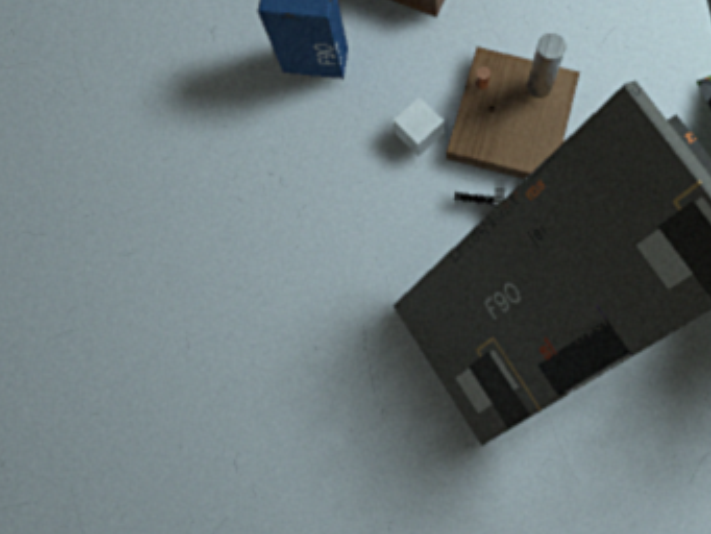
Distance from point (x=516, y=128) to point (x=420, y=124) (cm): 5.2 centimeters
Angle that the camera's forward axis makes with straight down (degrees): 13 degrees
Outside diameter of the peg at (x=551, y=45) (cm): 1.4 centimeters
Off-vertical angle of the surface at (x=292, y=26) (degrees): 1 degree
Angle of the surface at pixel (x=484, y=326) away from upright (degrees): 37 degrees
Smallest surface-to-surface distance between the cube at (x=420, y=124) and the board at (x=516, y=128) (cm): 0.5 centimeters
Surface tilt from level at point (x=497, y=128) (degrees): 0 degrees
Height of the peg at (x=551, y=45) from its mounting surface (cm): 4.7 centimeters
